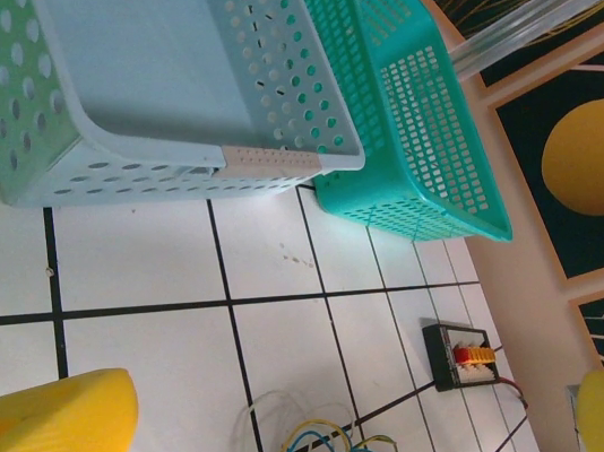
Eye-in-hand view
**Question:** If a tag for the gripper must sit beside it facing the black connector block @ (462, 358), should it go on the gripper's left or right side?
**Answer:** right

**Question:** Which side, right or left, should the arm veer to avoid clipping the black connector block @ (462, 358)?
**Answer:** left

